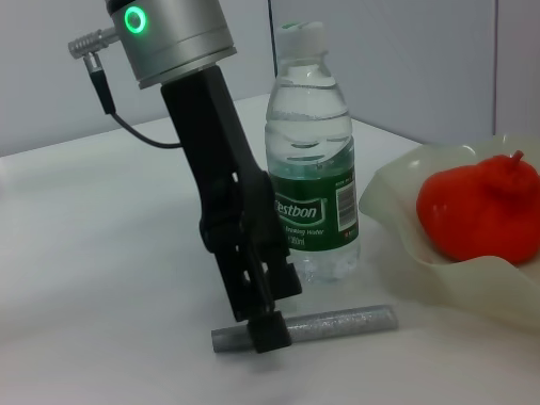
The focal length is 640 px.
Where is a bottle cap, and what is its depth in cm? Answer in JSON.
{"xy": [298, 39], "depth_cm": 40.5}
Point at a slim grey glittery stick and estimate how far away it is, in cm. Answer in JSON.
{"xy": [337, 324], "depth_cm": 40.5}
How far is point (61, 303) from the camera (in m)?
0.477
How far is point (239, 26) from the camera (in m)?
0.916
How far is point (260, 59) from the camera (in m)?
0.942
